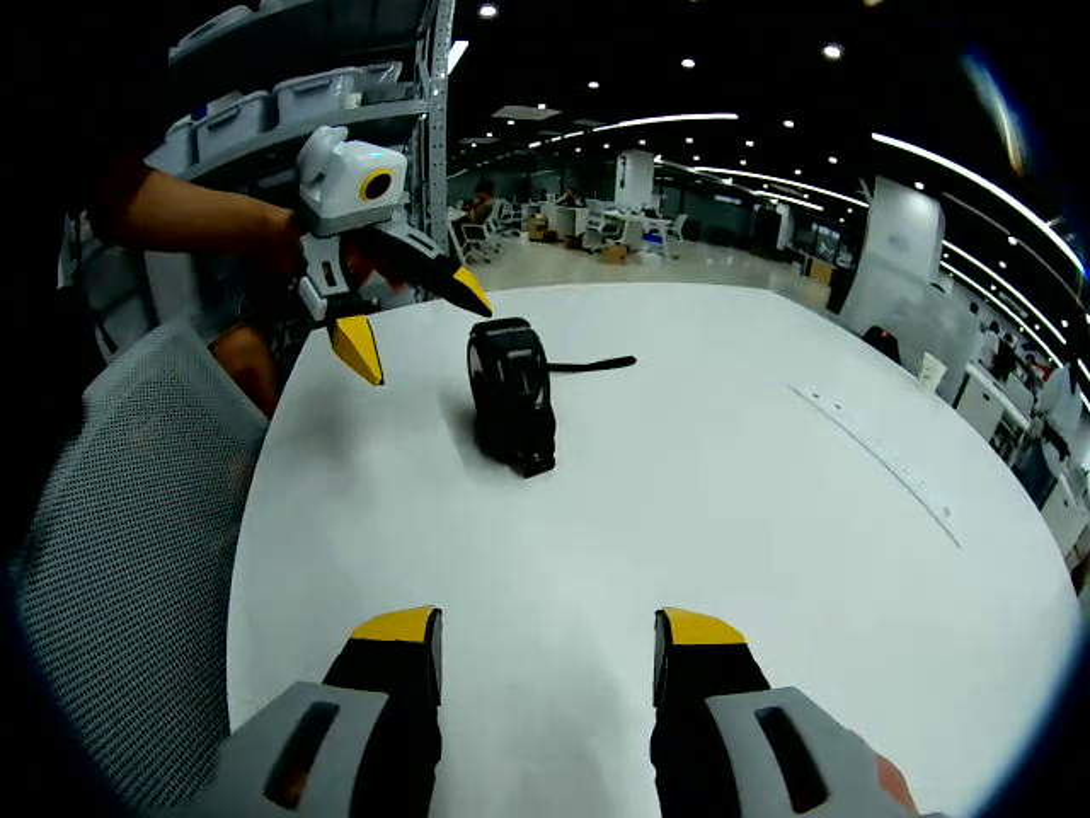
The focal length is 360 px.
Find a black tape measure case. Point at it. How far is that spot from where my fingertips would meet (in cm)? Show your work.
Where the fingertips would meet: pixel (561, 599), depth ≈ 12.5 cm
Black tape measure case: pixel (508, 367), depth ≈ 22.5 cm
Forward = object depth - fingertip depth = 22.5 - 12.5 = 10.0 cm
Right of the fingertips ≈ -3.1 cm
Down from the fingertips ≈ -10.4 cm
Distance = sqrt(forward^2 + right^2 + down^2) = sqrt(10.0^2 + (-3.1)^2 + (-10.4)^2) = 14.8 cm
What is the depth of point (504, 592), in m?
0.177
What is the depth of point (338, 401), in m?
0.315
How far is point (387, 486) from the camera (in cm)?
23.2
